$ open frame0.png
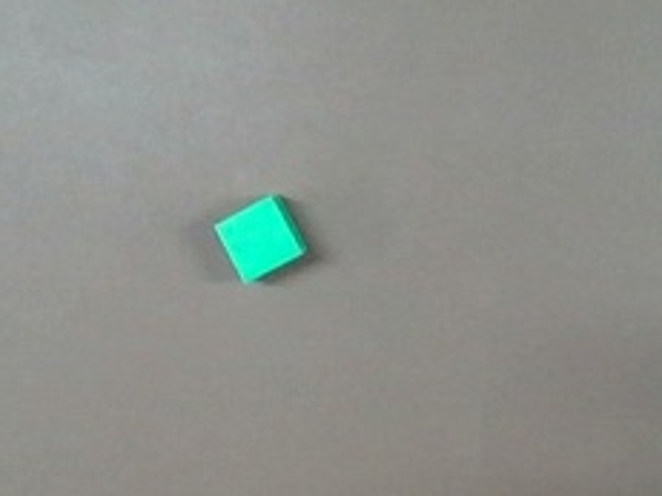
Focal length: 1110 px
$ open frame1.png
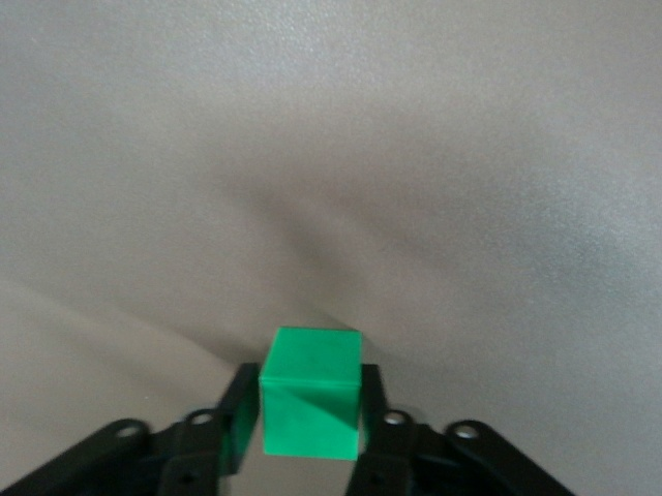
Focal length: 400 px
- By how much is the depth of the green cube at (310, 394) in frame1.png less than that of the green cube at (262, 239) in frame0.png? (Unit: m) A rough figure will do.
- 0.45 metres
